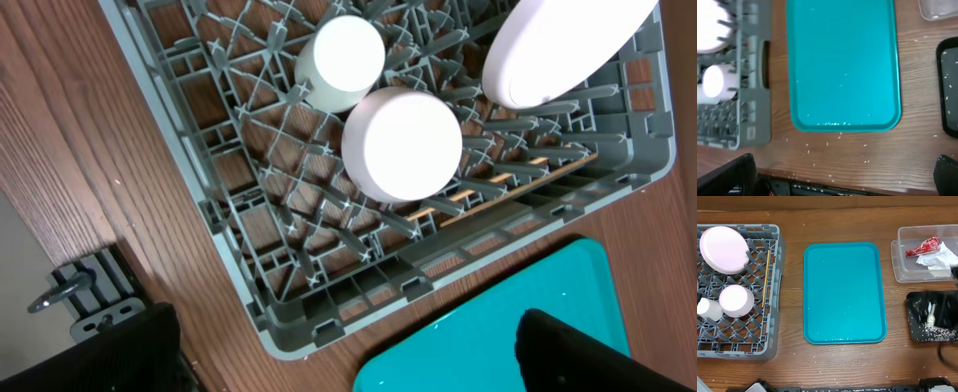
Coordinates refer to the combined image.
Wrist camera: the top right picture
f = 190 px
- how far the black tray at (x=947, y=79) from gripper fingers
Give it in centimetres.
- 35.8 centimetres.
